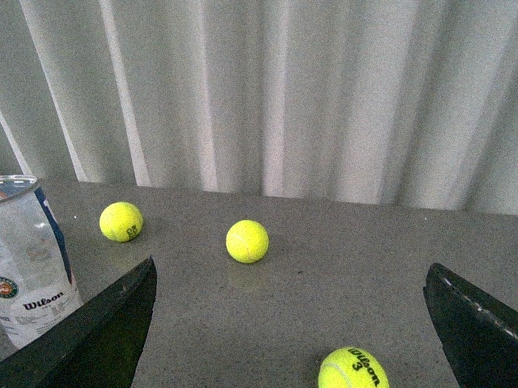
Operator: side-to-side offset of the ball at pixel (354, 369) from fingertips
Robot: Right: 81 mm.
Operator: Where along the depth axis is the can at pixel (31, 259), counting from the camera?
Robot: About 289 mm.
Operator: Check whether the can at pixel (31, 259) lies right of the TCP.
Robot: Nope.
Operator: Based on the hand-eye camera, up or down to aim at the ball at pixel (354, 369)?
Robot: Down.
